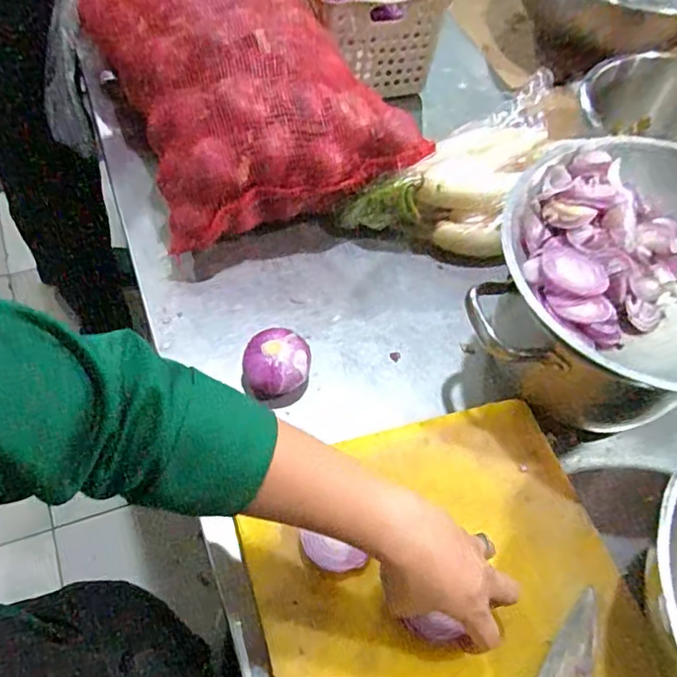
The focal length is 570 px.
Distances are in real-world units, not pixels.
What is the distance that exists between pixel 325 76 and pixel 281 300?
239mm

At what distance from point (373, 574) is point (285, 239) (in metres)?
0.408

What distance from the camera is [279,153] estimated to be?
0.614 metres

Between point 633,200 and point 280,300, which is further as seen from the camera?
point 280,300

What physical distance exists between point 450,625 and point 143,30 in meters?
0.706

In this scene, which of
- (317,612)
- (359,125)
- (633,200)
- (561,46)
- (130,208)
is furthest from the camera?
(561,46)

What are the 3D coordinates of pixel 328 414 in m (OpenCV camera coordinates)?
(-0.012, 0.079, 0.568)

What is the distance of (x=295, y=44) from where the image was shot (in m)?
0.649

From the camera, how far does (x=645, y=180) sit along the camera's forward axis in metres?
0.595

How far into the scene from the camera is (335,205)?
0.697 m

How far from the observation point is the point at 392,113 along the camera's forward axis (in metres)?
0.661

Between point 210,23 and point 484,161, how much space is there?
1.145 feet

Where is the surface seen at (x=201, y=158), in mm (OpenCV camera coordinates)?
(-141, -178, 596)

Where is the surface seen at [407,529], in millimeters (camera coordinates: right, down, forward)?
(44, 124, 359)

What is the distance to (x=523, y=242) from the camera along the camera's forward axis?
0.542 m

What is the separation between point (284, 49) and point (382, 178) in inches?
6.55

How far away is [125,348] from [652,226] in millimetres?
502

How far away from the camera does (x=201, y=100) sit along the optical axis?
605mm

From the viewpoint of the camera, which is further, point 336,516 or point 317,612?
point 317,612

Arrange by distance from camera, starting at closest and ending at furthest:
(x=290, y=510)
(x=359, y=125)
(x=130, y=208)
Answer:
1. (x=290, y=510)
2. (x=359, y=125)
3. (x=130, y=208)

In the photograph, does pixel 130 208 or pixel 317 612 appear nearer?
pixel 317 612

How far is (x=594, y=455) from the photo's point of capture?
57.8 centimetres

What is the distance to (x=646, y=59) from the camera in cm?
83.6
